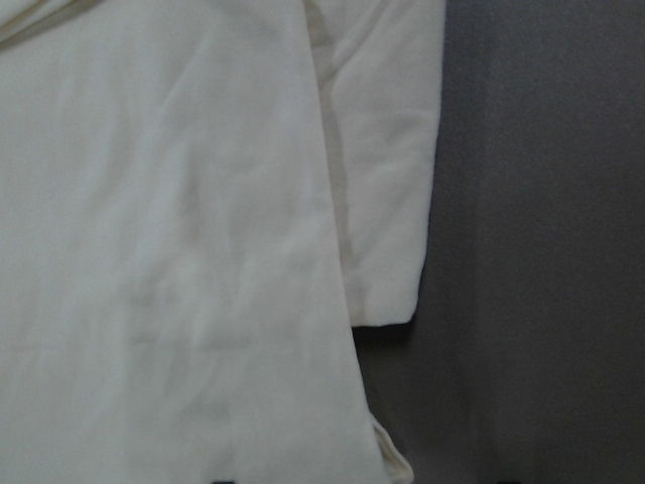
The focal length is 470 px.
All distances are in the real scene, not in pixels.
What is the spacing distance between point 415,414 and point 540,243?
0.228 ft

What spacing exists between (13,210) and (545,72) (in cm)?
21.5

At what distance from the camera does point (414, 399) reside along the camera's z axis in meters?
0.16

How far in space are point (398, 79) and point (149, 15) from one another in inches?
3.97

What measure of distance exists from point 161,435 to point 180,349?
35 mm

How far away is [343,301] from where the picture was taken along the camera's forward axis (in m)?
0.16

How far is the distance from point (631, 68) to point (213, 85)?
138 millimetres

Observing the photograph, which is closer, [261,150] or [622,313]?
[622,313]

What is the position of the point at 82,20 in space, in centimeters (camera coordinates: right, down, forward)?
(-9.9, -9.0, 19.1)

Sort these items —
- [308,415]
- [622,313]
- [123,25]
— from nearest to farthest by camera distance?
[622,313]
[308,415]
[123,25]

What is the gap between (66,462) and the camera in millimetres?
196

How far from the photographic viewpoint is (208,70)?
17.5 centimetres

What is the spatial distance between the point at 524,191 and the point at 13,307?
0.696 ft

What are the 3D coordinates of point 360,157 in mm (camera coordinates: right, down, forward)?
(13, -29, 161)

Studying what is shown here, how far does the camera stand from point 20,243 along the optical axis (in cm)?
20.2

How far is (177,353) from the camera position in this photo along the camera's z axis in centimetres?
17.7

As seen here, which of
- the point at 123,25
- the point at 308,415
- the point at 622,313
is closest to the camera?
the point at 622,313

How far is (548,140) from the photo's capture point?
0.476 feet

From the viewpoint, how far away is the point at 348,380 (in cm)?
15.9

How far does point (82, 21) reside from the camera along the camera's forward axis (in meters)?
0.19

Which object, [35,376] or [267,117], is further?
[35,376]

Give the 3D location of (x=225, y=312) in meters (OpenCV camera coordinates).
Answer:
(-0.036, 0.026, 0.170)
